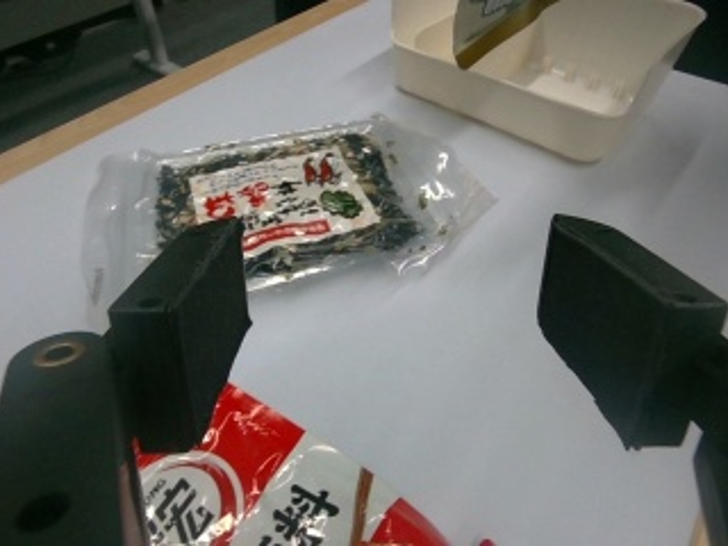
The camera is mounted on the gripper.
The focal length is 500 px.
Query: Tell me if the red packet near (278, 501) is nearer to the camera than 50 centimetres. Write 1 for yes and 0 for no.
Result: 1
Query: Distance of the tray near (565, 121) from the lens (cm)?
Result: About 39.1 centimetres.
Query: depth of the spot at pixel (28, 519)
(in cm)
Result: About 4.8 centimetres.
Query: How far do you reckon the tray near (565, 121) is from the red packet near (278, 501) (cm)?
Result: About 34.3 centimetres.
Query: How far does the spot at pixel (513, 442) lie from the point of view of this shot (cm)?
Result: About 25.8 centimetres.
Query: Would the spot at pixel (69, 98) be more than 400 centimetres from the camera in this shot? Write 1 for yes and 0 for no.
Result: 0
